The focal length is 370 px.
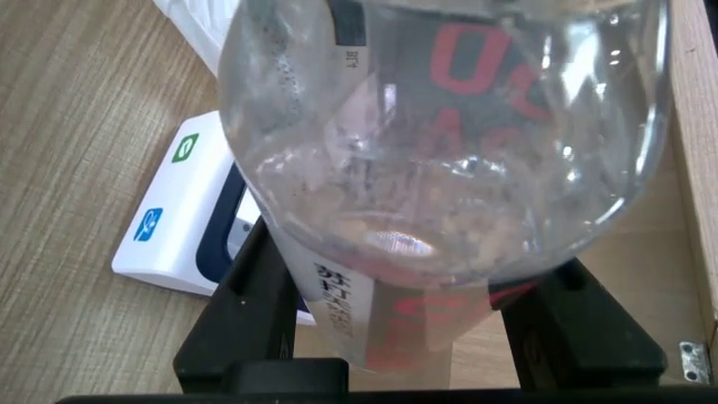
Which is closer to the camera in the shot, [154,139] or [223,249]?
[223,249]

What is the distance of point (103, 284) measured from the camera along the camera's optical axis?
0.616 ft

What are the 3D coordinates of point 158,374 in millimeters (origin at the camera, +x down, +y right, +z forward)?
(97, -111, 203)

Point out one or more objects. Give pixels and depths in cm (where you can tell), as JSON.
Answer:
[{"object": "bottle", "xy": [450, 168]}, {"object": "scanner", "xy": [184, 213], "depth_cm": 17.1}]

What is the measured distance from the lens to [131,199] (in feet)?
0.661

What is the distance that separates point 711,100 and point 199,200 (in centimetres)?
32.6

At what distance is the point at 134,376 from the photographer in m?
0.194

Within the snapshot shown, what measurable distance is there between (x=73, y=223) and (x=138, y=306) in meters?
0.054

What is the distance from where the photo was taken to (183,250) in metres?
0.164

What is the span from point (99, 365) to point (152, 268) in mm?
69

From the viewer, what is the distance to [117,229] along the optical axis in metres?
0.195

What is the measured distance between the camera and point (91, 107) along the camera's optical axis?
0.193 meters

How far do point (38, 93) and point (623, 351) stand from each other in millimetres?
245

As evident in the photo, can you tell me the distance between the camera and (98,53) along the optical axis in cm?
19.7

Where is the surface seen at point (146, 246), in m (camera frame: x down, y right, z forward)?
(0.022, -0.100, 0.173)

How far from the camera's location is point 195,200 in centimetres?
17.4

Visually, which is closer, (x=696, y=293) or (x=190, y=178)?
(x=190, y=178)
